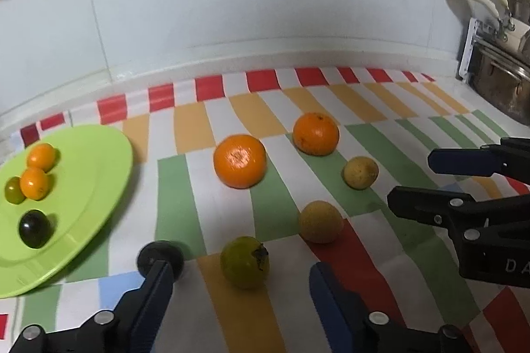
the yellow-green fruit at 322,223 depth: 155 mm
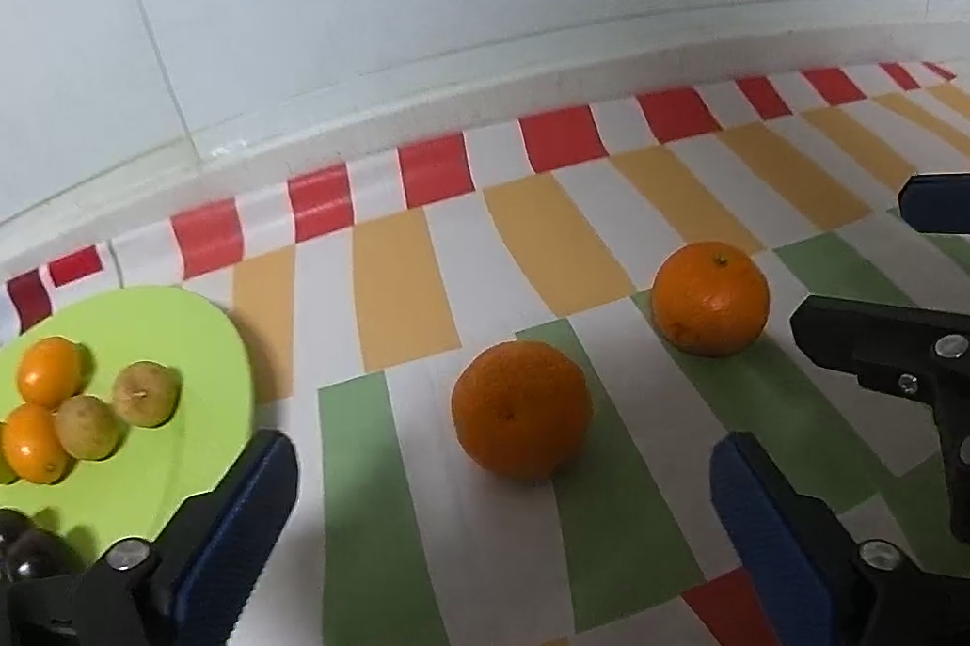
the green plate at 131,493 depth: 171 mm
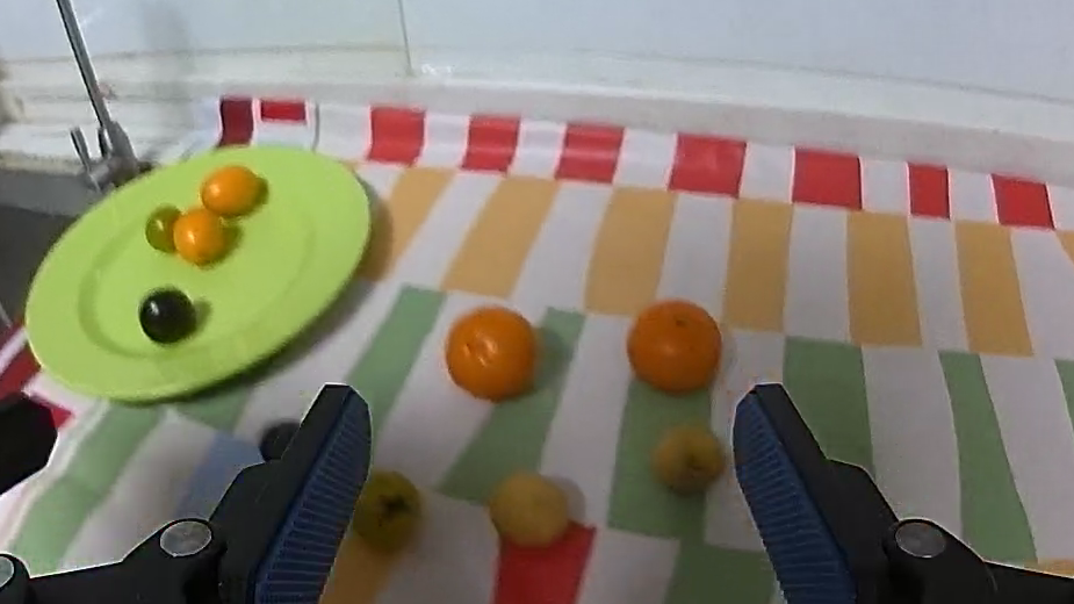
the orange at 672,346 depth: 288 mm
